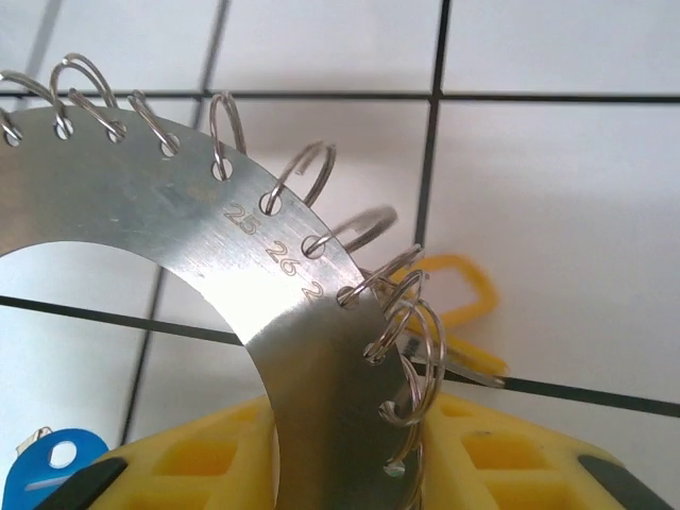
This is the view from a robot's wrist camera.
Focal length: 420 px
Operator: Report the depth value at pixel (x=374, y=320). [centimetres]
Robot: 7.4
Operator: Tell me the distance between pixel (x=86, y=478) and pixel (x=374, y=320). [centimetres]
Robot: 5.0
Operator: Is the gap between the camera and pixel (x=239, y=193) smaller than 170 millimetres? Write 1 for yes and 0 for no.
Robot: 1
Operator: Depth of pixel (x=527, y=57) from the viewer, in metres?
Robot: 0.153
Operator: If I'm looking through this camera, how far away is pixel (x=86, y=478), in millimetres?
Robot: 60
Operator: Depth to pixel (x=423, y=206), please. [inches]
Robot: 5.9
